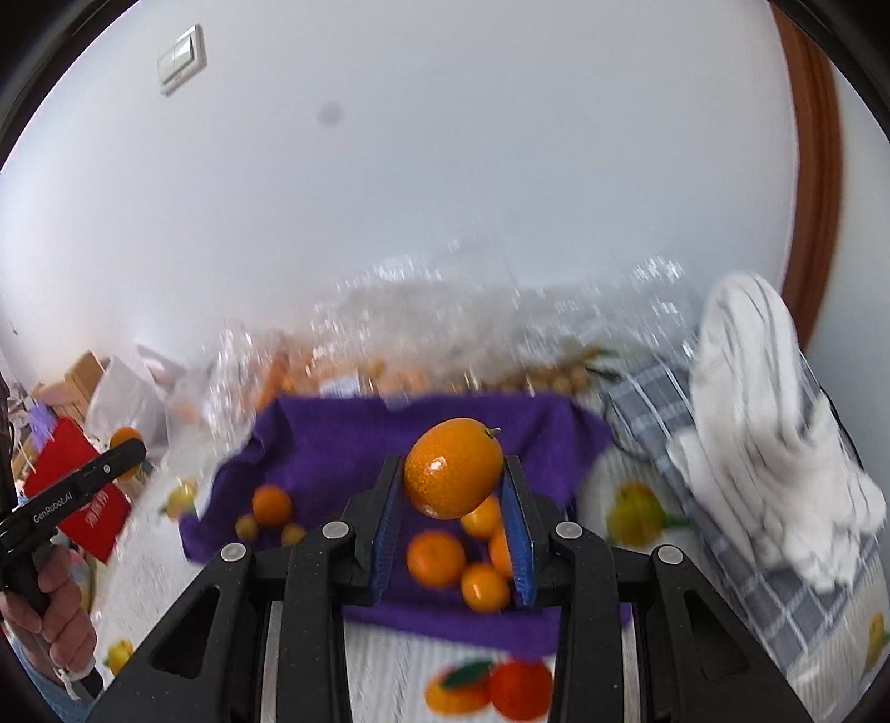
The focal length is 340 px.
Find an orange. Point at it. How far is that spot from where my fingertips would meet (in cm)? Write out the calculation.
Where the fingertips would meet: at (454, 472), depth ≈ 12.9 cm
Orange: at (454, 467), depth ≈ 10.3 cm
Ahead = object depth - fingertip depth = 10.3 - 12.9 = -2.6 cm
Right of the fingertips ≈ 0.0 cm
Down from the fingertips ≈ -0.9 cm
Distance = √(ahead² + right² + down²) = √((-2.6)² + 0.0² + (-0.9)²) = 2.8 cm
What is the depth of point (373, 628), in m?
0.197
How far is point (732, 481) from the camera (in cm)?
18.1
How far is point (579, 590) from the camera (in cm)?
5.6
